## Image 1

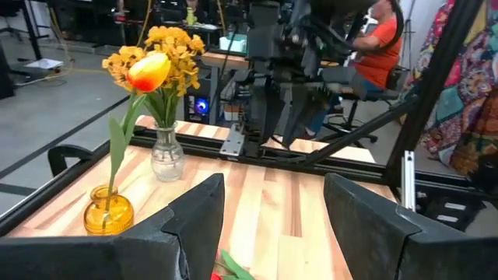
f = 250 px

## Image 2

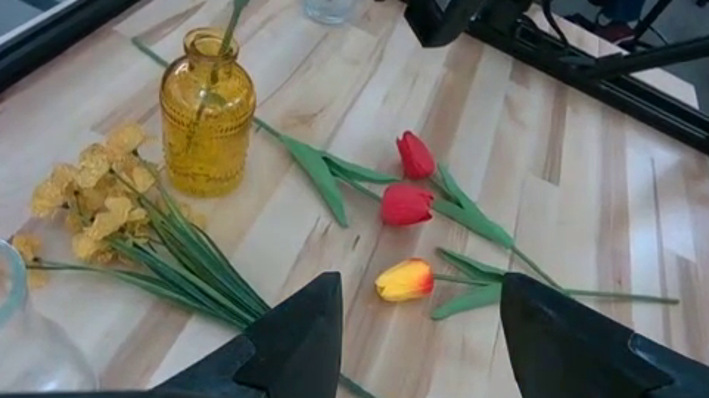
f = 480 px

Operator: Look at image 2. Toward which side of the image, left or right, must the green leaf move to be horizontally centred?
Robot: left
